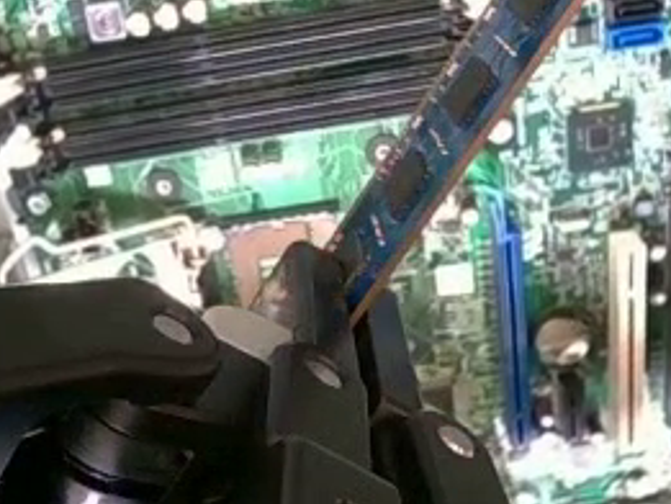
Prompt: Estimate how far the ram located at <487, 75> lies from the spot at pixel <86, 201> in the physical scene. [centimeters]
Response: It's about 23.0 cm.

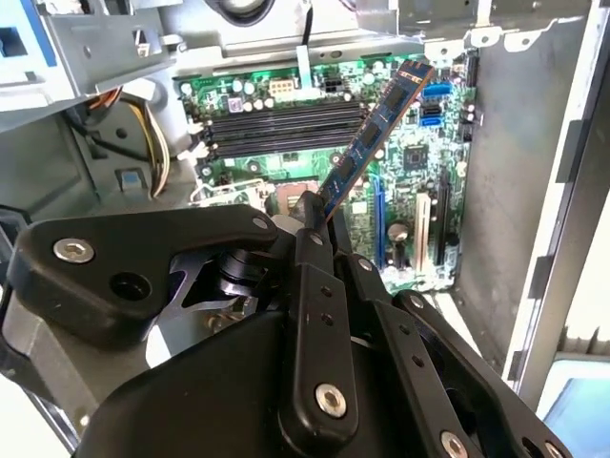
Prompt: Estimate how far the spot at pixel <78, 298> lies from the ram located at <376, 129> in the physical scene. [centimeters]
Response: It's about 11.0 cm.

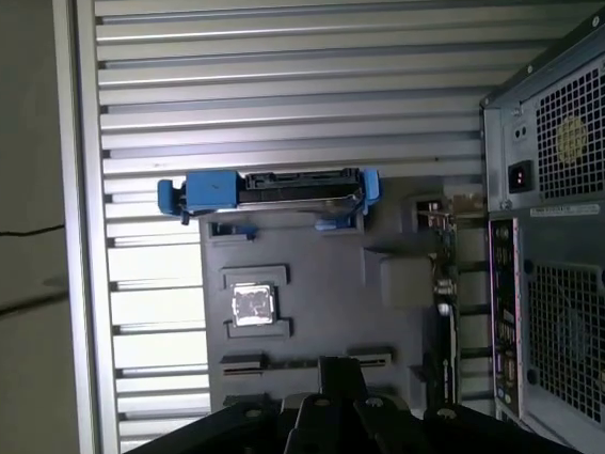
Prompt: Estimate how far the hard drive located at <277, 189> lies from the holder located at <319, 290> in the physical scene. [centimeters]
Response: It's about 16.4 cm.

